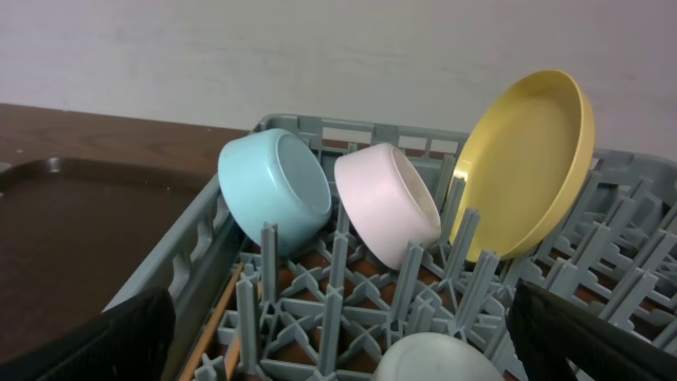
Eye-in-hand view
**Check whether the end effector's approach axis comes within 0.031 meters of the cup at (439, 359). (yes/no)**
no

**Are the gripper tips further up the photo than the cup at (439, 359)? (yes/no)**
yes

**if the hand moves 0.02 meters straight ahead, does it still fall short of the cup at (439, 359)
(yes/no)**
yes

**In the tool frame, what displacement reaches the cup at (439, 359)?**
0.045 meters to the right / 0.058 meters down / 0.033 meters forward

